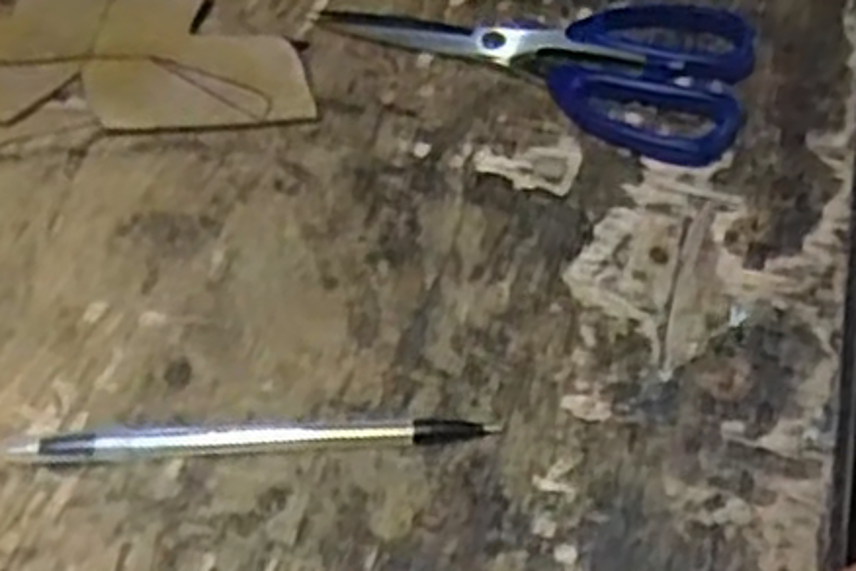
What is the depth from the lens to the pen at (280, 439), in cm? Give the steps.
Opposite edges: (6, 452), (488, 424)
Real span parallel to the image plane ≈ 15.8 cm
Apparent span = √((488 - 6)² + (452 - 424)²) = 483 px
Focal length ≈ 1280 px
Distance = focal length · real span / apparent span = 1280 · 15.8 / 483 = 41.9 cm
